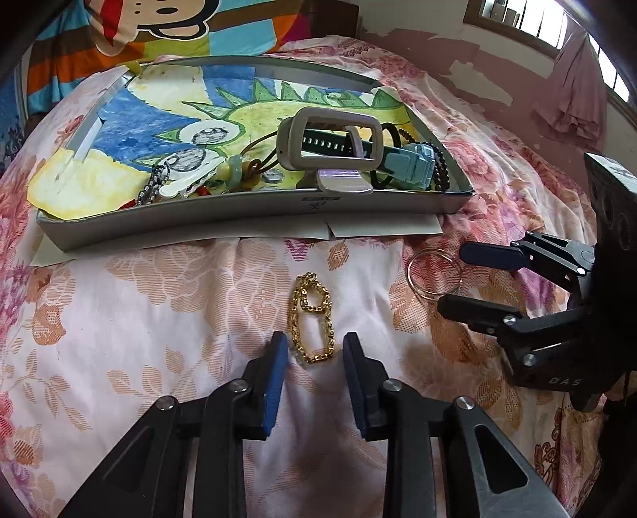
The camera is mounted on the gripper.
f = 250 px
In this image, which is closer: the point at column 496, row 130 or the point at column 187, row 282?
The point at column 187, row 282
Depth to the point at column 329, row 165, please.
125mm
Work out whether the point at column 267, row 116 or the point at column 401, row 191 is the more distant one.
The point at column 267, row 116
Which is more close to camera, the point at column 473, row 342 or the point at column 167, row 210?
The point at column 167, row 210
